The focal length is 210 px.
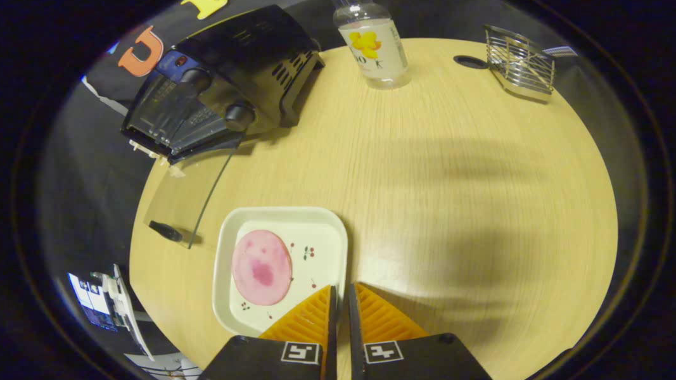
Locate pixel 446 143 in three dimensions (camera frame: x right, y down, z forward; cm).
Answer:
(9.6, -5.0, 16.0)

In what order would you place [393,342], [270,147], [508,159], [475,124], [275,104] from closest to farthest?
[393,342]
[508,159]
[475,124]
[275,104]
[270,147]

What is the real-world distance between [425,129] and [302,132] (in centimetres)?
13.7

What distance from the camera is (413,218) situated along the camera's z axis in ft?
0.47

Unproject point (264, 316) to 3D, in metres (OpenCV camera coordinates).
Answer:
(-0.068, 0.127, 0.141)

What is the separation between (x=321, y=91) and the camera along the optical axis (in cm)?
26.3

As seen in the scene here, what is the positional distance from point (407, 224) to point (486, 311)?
0.10 metres

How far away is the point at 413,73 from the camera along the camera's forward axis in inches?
8.73

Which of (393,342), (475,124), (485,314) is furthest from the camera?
(475,124)

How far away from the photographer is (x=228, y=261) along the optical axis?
0.18 m

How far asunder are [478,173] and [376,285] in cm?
13.0

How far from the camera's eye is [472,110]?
0.544 ft

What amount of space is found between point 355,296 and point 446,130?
0.18m

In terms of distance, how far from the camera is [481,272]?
0.11 meters

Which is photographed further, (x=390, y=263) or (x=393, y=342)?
(x=390, y=263)

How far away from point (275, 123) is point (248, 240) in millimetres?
146

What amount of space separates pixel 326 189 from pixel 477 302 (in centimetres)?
16.4

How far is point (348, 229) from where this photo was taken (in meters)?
0.16

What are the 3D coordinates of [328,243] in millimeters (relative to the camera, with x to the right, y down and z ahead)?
(-8, 48, 156)

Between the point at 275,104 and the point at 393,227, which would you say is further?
the point at 275,104

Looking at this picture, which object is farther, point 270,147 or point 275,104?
point 270,147

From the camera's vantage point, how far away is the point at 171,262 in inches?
9.52

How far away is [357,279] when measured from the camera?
135 mm
